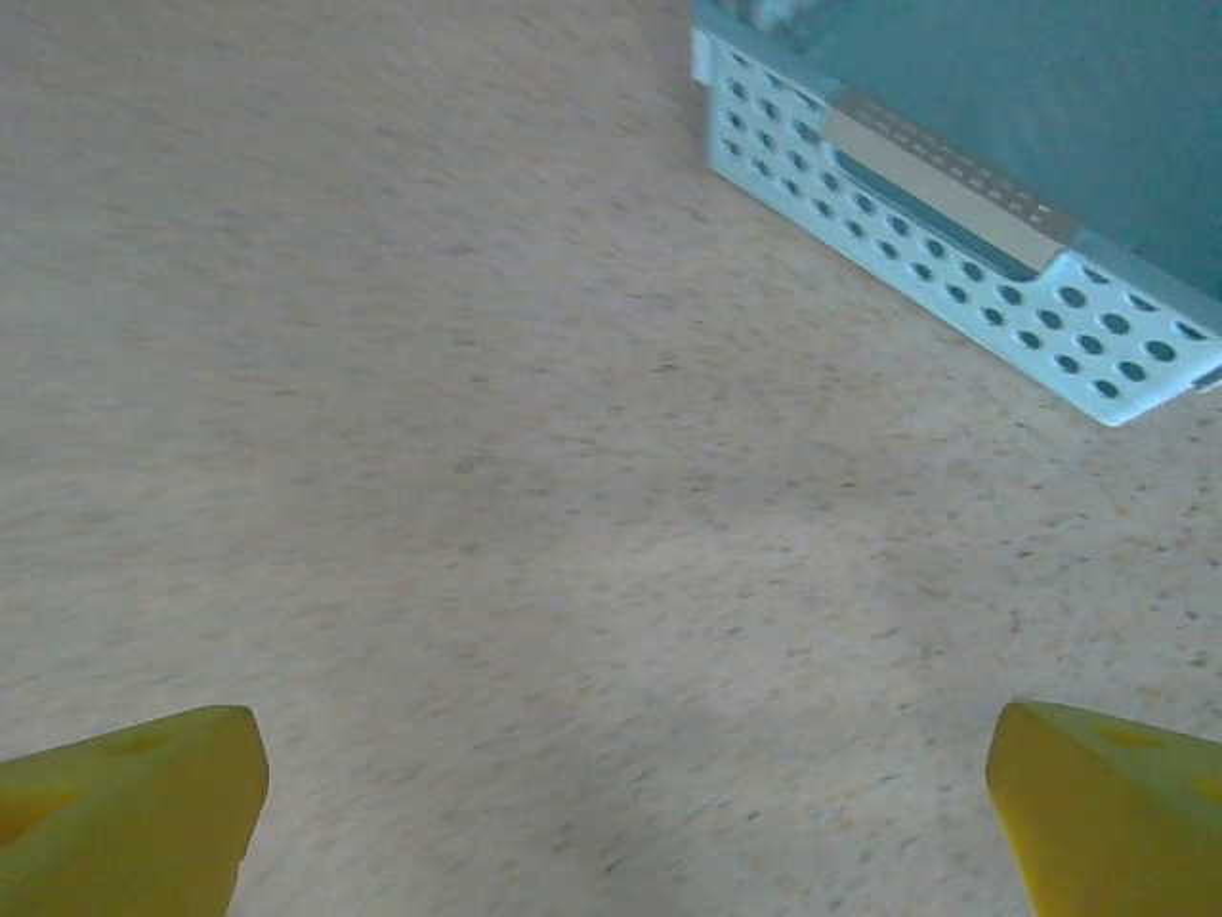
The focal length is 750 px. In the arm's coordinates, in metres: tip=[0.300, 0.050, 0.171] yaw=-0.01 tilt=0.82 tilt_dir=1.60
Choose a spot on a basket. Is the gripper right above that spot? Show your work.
Basket: at (917, 232)
Where the gripper would land: (645, 743)
Error right in the image ~ 0.096 m
Error up in the image ~ 0.161 m
Image right, in the arm's axes = (cos(yaw), sin(yaw)) = (cos(-0.01), sin(-0.01)) = (1.000, -0.010)
Image up, in the arm's axes = (-sin(yaw), cos(yaw)) = (0.010, 1.000)
Move = error right * image right + error up * image up = 0.096 * (1.000, -0.010) + 0.161 * (0.010, 1.000) = (0.098, 0.160) m
New position = tip + move = (0.300, 0.050) + (0.098, 0.160) = (0.398, 0.210) m
Length of the move = sqrt(0.098**2 + 0.160**2) = 0.188 m
Lined up (within 0.02 m)? 0.188 >= 0.02, so no
